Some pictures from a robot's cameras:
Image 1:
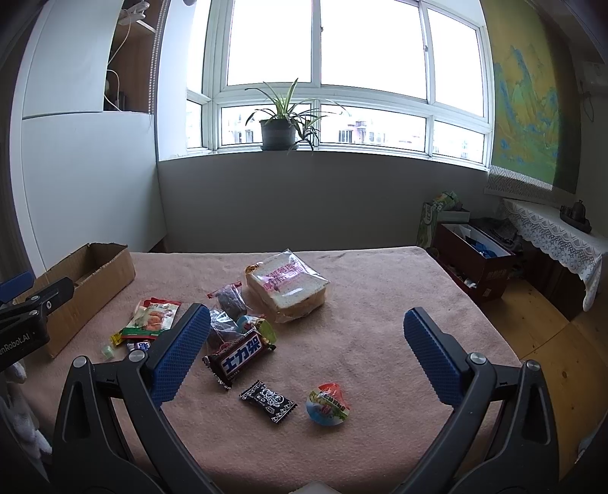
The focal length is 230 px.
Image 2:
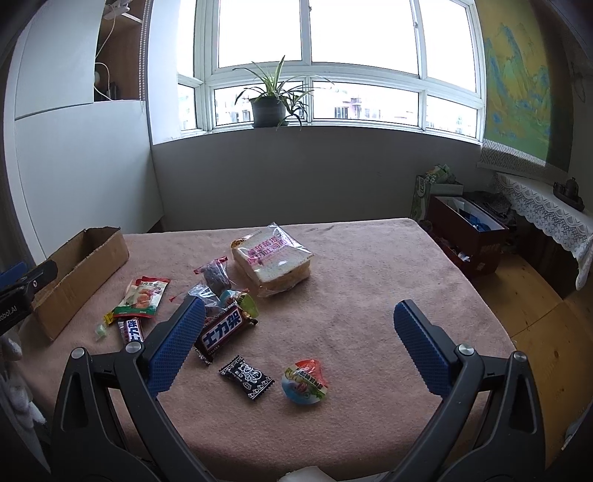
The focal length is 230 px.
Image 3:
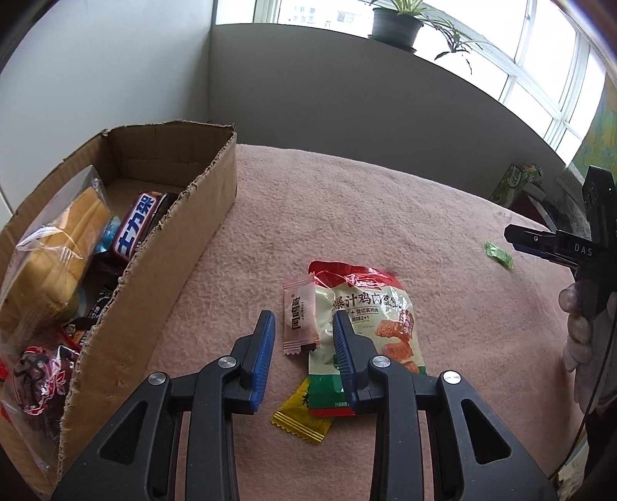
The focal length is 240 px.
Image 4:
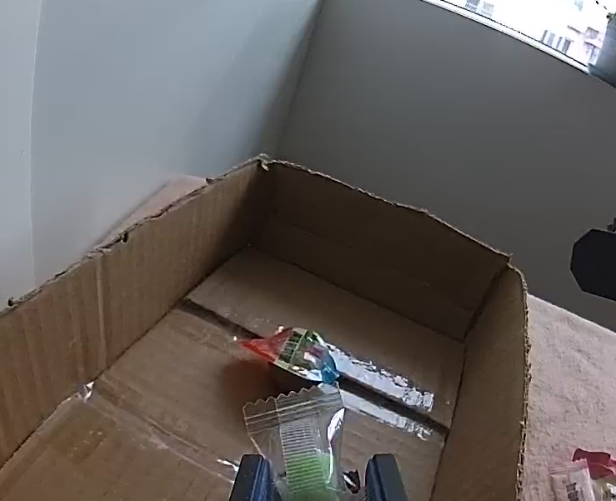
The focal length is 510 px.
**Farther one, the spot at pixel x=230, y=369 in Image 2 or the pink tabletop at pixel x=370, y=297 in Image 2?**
The pink tabletop at pixel x=370, y=297 in Image 2

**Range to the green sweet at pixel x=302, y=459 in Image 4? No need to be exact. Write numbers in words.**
Twelve centimetres

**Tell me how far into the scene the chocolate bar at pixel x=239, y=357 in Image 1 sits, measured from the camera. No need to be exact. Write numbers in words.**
Twenty-two centimetres

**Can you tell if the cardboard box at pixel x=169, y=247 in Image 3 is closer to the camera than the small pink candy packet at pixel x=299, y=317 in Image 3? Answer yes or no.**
Yes

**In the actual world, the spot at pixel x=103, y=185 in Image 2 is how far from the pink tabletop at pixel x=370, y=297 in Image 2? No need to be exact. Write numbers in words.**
Seventy-seven centimetres

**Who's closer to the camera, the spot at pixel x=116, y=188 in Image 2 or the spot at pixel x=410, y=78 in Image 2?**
The spot at pixel x=116, y=188 in Image 2

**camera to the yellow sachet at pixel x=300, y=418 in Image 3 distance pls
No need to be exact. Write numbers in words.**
Ten centimetres

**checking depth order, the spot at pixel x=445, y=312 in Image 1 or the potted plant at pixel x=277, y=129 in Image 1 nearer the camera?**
The spot at pixel x=445, y=312 in Image 1

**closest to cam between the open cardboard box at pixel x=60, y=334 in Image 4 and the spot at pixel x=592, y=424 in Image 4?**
The open cardboard box at pixel x=60, y=334 in Image 4

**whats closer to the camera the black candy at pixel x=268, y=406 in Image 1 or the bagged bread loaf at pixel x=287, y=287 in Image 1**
The black candy

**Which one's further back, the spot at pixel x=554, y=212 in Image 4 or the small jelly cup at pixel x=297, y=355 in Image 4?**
The spot at pixel x=554, y=212 in Image 4

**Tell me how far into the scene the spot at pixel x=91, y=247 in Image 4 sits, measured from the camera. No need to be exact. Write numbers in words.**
Thirty-one centimetres

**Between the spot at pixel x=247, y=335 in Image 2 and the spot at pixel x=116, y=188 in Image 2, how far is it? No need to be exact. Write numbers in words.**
Seventy centimetres

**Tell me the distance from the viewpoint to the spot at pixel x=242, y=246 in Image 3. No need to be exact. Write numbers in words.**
Seventeen centimetres

